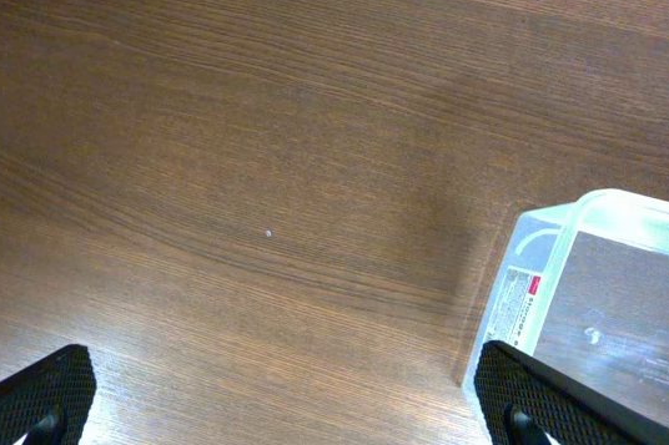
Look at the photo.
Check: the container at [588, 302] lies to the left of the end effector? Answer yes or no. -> no
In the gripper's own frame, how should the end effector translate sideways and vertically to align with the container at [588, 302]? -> Shift 24.4 centimetres to the right and 13.0 centimetres down.
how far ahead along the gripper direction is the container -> Roughly 19.3 centimetres ahead of the tips.
